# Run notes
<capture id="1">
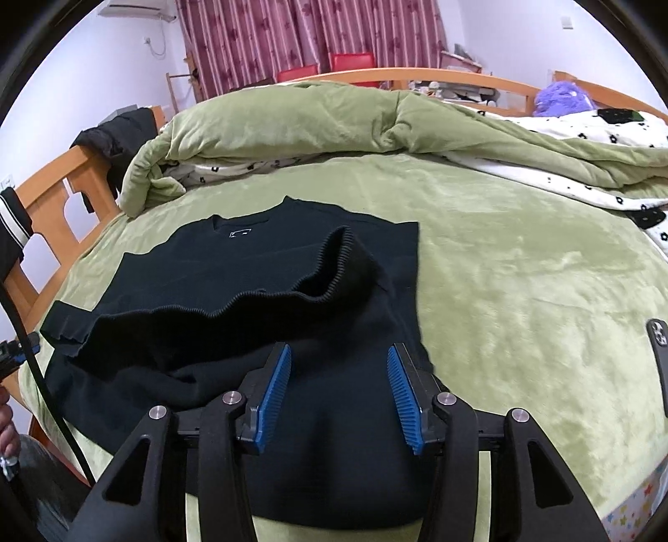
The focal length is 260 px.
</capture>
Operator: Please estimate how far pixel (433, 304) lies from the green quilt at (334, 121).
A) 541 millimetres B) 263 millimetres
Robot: A
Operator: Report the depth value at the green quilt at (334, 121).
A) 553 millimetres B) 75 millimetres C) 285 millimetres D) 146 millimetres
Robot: A
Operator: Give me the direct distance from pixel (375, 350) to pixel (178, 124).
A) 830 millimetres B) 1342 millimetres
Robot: A
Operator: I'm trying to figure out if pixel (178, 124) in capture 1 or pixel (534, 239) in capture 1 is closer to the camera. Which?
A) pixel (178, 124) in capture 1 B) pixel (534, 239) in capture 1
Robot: B
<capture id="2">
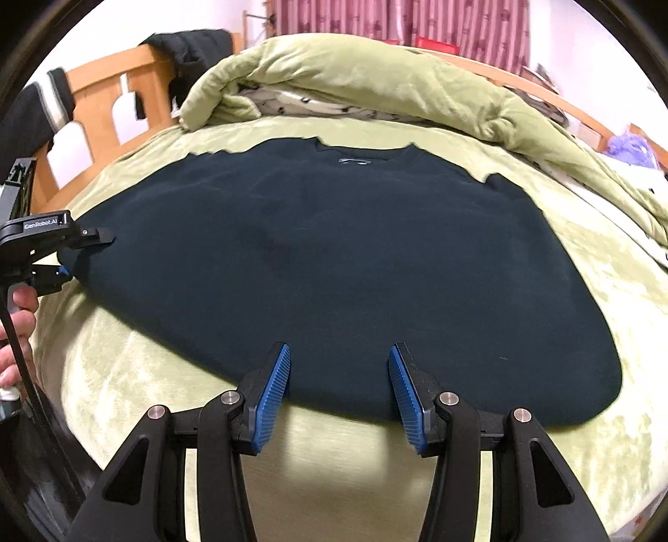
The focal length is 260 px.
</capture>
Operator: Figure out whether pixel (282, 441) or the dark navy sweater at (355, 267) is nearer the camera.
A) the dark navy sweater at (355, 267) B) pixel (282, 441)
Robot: B
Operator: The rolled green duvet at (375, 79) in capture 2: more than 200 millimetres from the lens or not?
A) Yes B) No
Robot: A
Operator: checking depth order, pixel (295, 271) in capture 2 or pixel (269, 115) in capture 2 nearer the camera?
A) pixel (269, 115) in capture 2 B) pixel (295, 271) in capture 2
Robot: B
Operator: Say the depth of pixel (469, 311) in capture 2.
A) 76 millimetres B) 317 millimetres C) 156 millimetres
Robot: C
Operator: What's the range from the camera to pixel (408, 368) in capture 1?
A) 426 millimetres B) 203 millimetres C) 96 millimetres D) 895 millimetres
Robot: C
